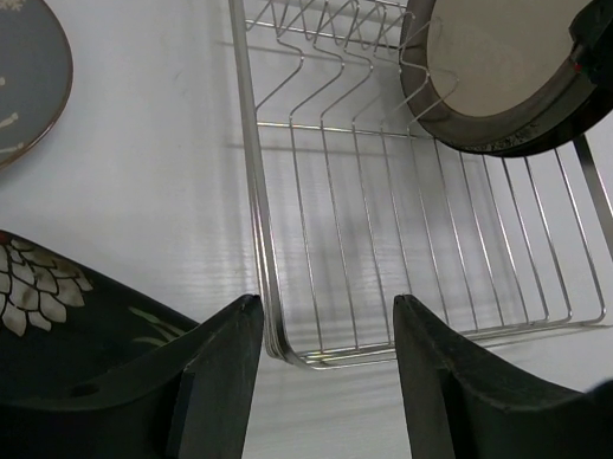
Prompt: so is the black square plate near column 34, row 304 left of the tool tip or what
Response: yep

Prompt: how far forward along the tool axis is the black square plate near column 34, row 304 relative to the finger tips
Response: about 7 centimeters

